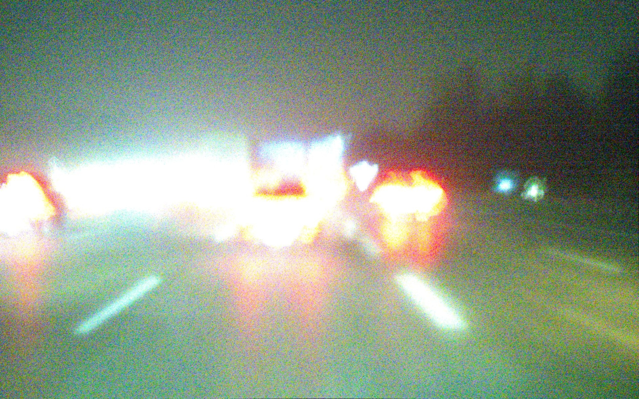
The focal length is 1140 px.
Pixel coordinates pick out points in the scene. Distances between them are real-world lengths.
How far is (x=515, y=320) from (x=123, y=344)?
4407 mm

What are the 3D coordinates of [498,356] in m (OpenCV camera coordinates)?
(1.56, 1.37, 9.79)

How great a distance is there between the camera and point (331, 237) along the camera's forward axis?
846 inches

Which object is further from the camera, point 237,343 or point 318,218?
point 318,218

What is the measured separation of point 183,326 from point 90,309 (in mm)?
1893

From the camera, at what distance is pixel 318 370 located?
9.05 metres

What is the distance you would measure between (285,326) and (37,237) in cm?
1760

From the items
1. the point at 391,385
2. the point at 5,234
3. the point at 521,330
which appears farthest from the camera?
the point at 5,234

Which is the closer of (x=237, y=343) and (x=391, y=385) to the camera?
(x=391, y=385)

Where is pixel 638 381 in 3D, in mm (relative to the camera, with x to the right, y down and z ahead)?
(2480, 1428, 8805)

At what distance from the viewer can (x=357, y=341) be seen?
10694 mm

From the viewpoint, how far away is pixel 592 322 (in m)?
12.4

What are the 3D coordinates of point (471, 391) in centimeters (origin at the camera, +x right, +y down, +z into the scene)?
(111, 140, 821)

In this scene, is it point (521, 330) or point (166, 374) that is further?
point (521, 330)

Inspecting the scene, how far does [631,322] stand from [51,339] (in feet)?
19.8

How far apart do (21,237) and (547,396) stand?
22024 millimetres

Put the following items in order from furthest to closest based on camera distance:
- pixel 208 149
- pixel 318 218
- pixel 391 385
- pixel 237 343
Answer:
pixel 208 149 → pixel 318 218 → pixel 237 343 → pixel 391 385

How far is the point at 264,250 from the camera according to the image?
2153 centimetres

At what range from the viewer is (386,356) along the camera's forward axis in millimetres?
9604

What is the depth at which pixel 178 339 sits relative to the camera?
10.8 meters

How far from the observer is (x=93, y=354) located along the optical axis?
9.90m

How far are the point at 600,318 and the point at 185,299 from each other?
5.11m

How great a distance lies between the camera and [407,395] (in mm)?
7988
